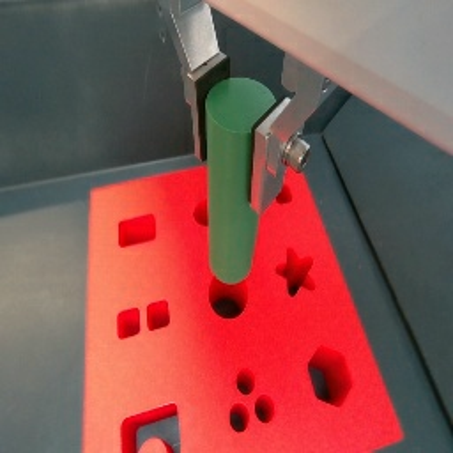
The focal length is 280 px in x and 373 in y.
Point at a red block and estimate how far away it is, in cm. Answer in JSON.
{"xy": [280, 360], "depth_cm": 22.3}
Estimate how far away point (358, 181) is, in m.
0.348
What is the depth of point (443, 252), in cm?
27.2
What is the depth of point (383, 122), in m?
0.338
